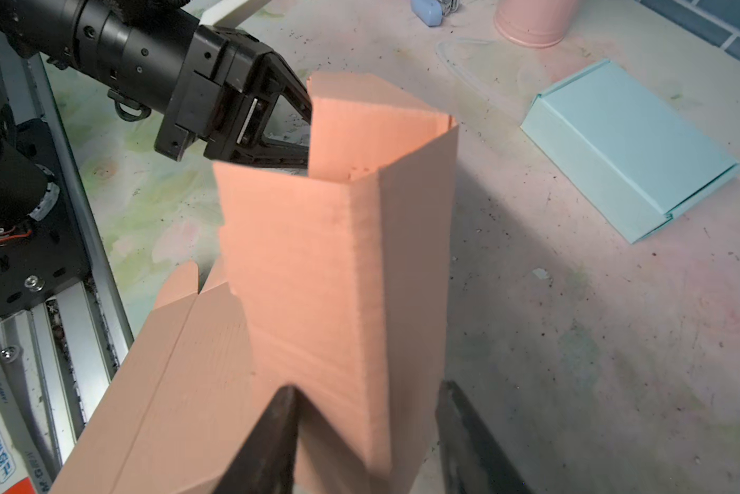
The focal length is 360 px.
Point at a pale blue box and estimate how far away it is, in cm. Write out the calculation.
Location: (640, 162)
Edge pixels: (579, 189), (667, 105)
Span in pixels = sqrt((667 - 579)^2 + (189 - 105)^2) = 122 px
True span: about 11.5 cm
Distance = focal length * true span / span in pixels = 360 * 11.5 / 122 = 33.9 cm
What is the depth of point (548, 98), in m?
0.35
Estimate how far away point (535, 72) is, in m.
0.43
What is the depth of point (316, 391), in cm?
8.4
